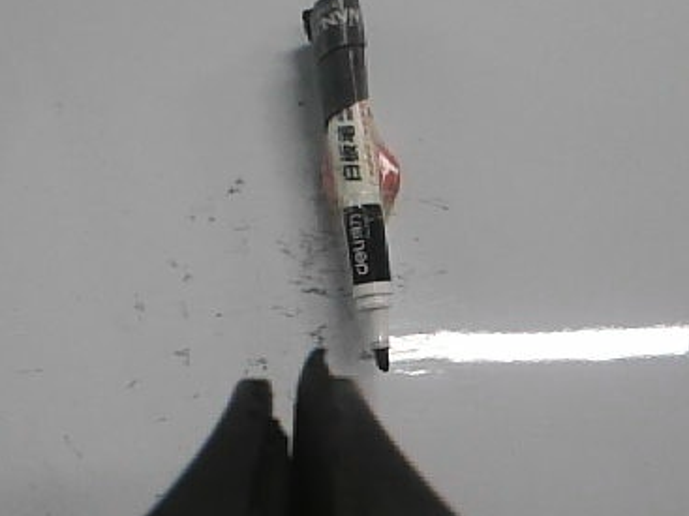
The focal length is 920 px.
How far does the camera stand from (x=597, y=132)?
35.9cm

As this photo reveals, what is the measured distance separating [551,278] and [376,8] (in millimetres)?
126

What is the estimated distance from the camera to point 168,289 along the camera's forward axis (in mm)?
345

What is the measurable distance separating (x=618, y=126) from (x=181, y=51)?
17.3cm

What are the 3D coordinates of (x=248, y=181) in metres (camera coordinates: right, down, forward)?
(-0.037, -0.030, 0.352)

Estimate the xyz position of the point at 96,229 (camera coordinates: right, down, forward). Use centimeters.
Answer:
(-9.5, -1.1, 34.7)

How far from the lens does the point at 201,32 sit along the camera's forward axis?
36.1 centimetres

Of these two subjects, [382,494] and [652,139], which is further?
[652,139]

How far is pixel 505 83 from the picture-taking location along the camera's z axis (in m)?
0.361

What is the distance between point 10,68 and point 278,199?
0.118 meters

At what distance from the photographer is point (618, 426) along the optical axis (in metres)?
0.342

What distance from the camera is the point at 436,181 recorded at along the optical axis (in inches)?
13.96

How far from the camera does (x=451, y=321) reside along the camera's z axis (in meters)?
0.346

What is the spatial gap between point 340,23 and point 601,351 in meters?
0.154

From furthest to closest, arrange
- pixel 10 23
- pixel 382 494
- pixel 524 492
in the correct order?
pixel 10 23 → pixel 524 492 → pixel 382 494

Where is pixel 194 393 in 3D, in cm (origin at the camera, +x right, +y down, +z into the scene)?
(-5.6, 5.0, 33.9)

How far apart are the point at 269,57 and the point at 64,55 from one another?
0.081 metres

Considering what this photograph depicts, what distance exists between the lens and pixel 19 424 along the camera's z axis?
0.335 m

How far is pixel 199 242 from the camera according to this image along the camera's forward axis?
348 millimetres

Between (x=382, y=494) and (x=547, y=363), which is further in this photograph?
(x=547, y=363)

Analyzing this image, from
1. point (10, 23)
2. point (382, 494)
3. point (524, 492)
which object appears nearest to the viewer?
point (382, 494)

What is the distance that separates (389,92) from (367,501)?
28.5 centimetres
